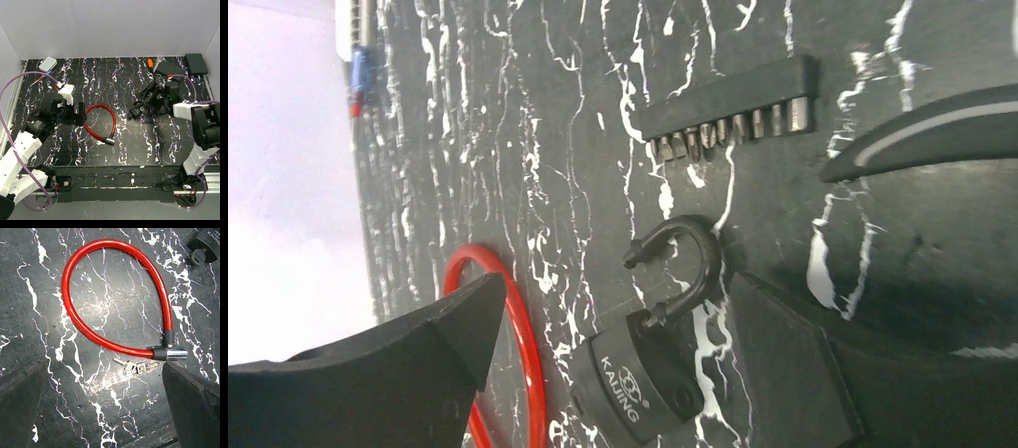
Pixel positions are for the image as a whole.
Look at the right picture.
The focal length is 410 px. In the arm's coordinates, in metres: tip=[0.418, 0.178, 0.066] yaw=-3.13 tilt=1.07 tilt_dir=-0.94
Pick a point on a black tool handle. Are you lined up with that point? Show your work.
Black tool handle: at (935, 130)
Going straight down, the gripper lands at: (694, 265)
Offset right in the image ≈ 0.087 m
Offset up in the image ≈ 0.048 m
Image right, in the arm's axes = (cos(yaw), sin(yaw)) = (cos(-3.13), sin(-3.13)) = (-1.000, -0.012)
Image up, in the arm's axes = (-sin(yaw), cos(yaw)) = (0.012, -1.000)
Move = offset right · image right + offset up · image up = 0.087 · (-1.000, -0.012) + 0.048 · (0.012, -1.000) = (-0.086, -0.049) m
Goal = tip + move = (0.418, 0.178) + (-0.086, -0.049) = (0.332, 0.129) m
Distance to move = √((-0.086)² + (-0.049)²) = 0.099 m
Lined up (within 0.02 m)? 0.099 ≥ 0.02, so no
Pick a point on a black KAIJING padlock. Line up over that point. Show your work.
Black KAIJING padlock: at (648, 369)
Going straight down, the gripper lands at: (694, 265)
Offset right in the image ≈ -0.009 m
Offset up in the image ≈ -0.044 m
Image right, in the arm's axes = (cos(yaw), sin(yaw)) = (cos(-3.13), sin(-3.13)) = (-1.000, -0.012)
Image up, in the arm's axes = (-sin(yaw), cos(yaw)) = (0.012, -1.000)
Move = offset right · image right + offset up · image up = -0.009 · (-1.000, -0.012) + (-0.044) · (0.012, -1.000) = (0.008, 0.044) m
Goal = tip + move = (0.418, 0.178) + (0.008, 0.044) = (0.426, 0.222) m
Distance to move = √(0.008² + 0.044²) = 0.045 m
Lined up already (within 0.02 m)? 0.045 ≥ 0.02, so no
